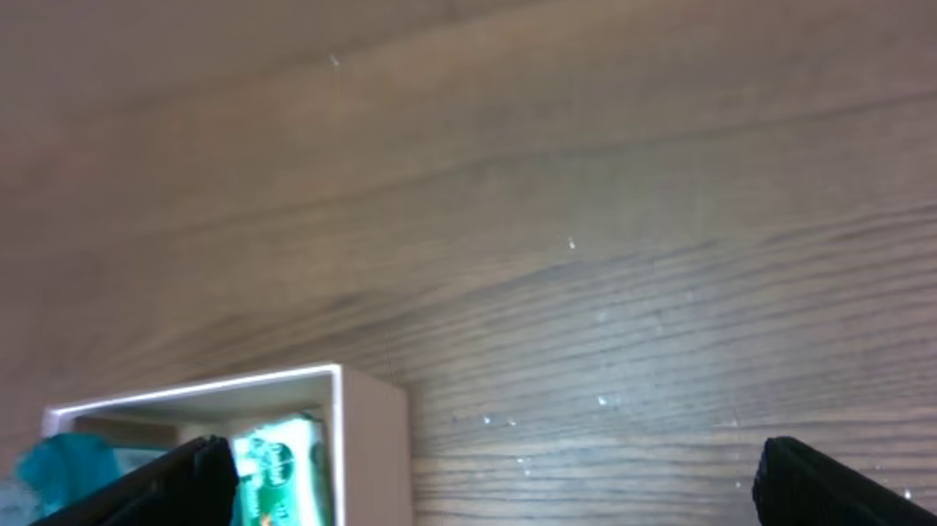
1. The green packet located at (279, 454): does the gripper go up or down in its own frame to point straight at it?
down
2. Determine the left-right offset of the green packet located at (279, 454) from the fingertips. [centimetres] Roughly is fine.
14 left
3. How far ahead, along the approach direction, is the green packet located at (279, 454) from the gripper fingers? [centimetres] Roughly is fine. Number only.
20
